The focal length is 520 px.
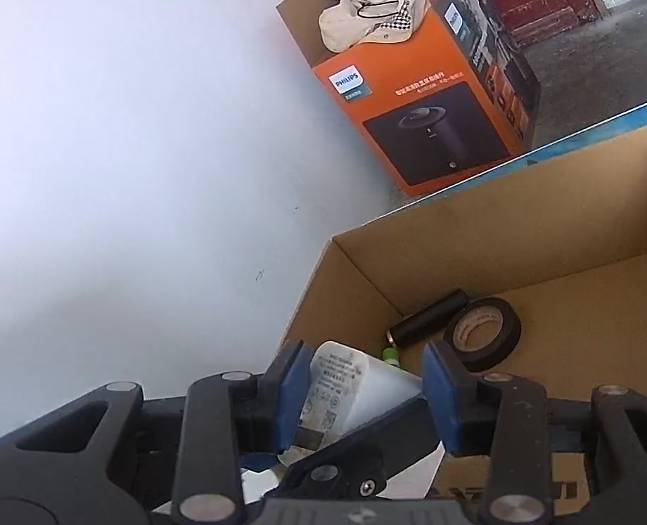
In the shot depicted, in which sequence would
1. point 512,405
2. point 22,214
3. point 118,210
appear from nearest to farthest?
1. point 512,405
2. point 22,214
3. point 118,210

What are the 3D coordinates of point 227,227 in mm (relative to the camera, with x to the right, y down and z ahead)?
(-220, -80, 1194)

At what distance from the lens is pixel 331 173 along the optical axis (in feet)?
4.96

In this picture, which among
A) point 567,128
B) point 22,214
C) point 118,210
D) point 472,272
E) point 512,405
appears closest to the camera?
point 512,405

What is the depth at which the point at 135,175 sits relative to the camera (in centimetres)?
104.0

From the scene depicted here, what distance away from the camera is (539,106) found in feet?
5.03

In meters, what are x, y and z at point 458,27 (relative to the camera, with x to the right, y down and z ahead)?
(0.340, -0.601, 1.219)

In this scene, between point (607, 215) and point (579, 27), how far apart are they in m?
1.78

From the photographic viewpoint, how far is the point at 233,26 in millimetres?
1353

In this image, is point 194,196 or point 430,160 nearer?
point 194,196

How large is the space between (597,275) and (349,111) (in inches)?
47.16

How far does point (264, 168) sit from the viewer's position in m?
1.32

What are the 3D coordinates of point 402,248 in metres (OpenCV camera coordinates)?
(0.067, -0.012, 0.444)

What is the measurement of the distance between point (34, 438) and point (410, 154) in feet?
4.97

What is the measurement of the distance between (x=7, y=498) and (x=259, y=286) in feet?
3.86

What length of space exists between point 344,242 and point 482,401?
1.210 ft

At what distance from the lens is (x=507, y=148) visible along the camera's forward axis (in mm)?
1357

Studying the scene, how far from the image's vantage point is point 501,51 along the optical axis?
1.40 m

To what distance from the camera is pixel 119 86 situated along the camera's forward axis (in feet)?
3.44

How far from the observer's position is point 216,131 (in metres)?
1.23

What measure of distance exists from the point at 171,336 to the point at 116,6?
0.77 m

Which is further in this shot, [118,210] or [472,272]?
[118,210]

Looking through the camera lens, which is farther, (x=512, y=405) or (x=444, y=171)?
(x=444, y=171)
